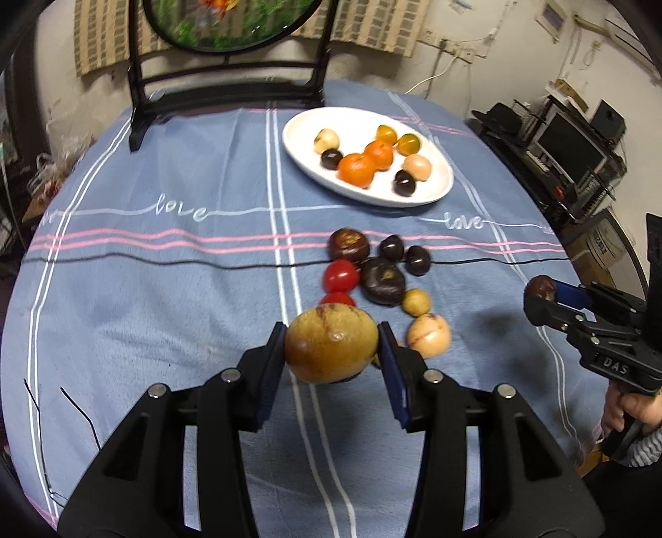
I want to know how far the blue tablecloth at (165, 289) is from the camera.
around 19.2 centimetres
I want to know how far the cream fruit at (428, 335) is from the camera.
around 19.5 centimetres
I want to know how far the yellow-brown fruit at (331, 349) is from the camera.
around 9.8 centimetres
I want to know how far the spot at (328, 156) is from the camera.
around 30.4 centimetres
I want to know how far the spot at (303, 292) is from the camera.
around 22.7 centimetres
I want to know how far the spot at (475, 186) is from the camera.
around 37.6 centimetres
